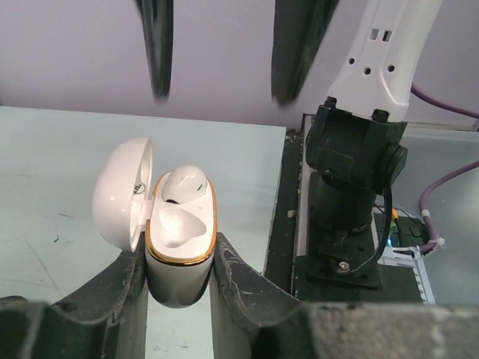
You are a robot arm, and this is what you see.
Q1. what is distance of the lid at (x=120, y=195) to the camera
Answer in inches. Tell me briefly.
A1. 4.0 in from the camera.

Q2. How far is it from the white earbud at (x=185, y=187) over to the white charging case at (x=180, y=225) in inches? Tell me briefly.
A2. Just about 0.7 in.

Q3. To grasp the white earbud at (x=185, y=187), what opening width is needed in inches? Tell me briefly.
A3. Approximately 0.6 in.

